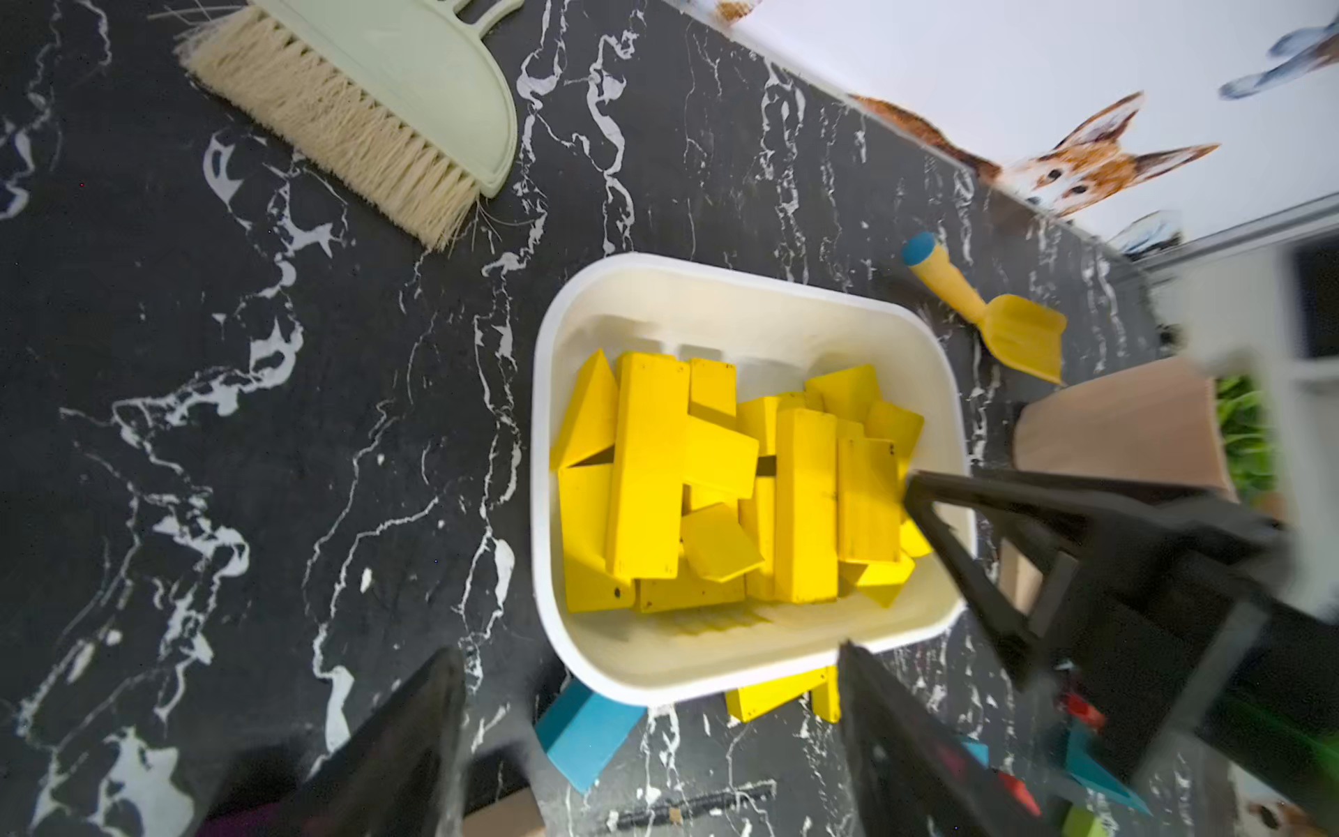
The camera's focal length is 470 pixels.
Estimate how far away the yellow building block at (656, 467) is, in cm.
21.5
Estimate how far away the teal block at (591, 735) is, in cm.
19.6
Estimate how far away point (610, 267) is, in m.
0.188
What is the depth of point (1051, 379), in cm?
39.8
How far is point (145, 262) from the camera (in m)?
0.177
